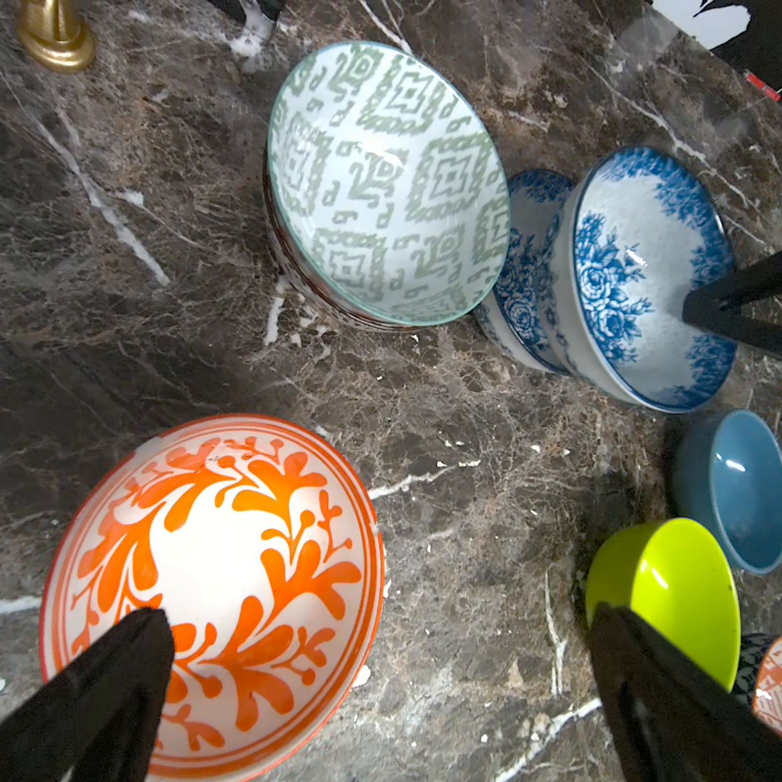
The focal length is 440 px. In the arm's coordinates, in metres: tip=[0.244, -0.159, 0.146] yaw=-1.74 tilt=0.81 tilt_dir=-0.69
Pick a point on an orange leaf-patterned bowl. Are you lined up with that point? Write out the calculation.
Orange leaf-patterned bowl: pixel (212, 589)
Spot straight below the gripper: (258, 550)
Error right in the picture ≈ -0.019 m
Error up in the picture ≈ -0.014 m
Picture right, in the arm's axes = (cos(yaw), sin(yaw)) = (cos(-1.74), sin(-1.74)) = (-0.168, -0.986)
Picture up, in the arm's axes = (-sin(yaw), cos(yaw)) = (0.986, -0.168)
Move = error right × picture right + error up × picture up = -0.019 × (-0.168, -0.986) + (-0.014) × (0.986, -0.168) = (-0.011, 0.021) m
New position = tip + move = (0.244, -0.159) + (-0.011, 0.021) = (0.233, -0.138) m
Length of the move = √((-0.011)² + 0.021²) = 0.024 m
Lined up (within 0.02 m)? 0.024 ≥ 0.02, so no
